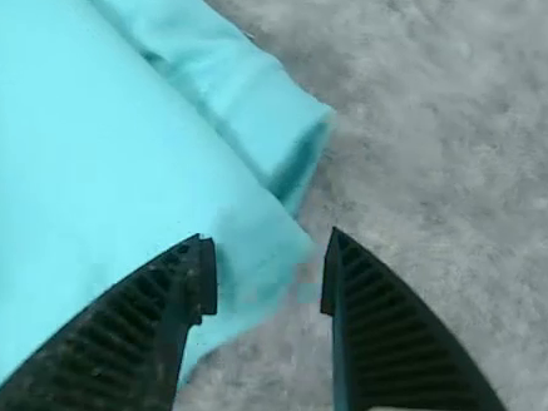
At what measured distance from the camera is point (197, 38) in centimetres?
13.8

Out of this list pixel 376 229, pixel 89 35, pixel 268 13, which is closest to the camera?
pixel 89 35

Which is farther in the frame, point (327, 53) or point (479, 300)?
point (479, 300)

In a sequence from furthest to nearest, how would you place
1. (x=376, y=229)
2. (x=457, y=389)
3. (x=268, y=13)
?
(x=376, y=229)
(x=268, y=13)
(x=457, y=389)

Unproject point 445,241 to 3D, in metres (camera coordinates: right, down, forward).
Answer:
(0.057, 0.012, 0.193)

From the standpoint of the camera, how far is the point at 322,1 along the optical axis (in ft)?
0.530

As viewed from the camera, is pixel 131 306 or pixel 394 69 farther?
pixel 394 69

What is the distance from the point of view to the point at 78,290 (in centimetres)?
15.5

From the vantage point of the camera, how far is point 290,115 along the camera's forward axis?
0.451 feet

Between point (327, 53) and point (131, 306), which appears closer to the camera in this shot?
point (131, 306)

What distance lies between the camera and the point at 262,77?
137 millimetres

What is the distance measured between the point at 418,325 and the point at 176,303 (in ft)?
0.148

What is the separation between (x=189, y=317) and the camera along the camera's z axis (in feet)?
0.395

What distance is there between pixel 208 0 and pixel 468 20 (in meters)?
0.076

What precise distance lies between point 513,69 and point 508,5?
1.9 centimetres

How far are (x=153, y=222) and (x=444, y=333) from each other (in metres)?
0.077

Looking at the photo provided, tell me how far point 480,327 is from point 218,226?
0.115 meters

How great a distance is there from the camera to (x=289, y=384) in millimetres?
205

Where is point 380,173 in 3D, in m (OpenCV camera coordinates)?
(0.034, -0.010, 0.182)

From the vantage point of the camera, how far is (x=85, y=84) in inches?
5.48

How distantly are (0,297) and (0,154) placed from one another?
0.040 metres

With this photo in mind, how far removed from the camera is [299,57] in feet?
0.545

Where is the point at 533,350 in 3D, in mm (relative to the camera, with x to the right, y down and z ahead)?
(93, 52, 213)
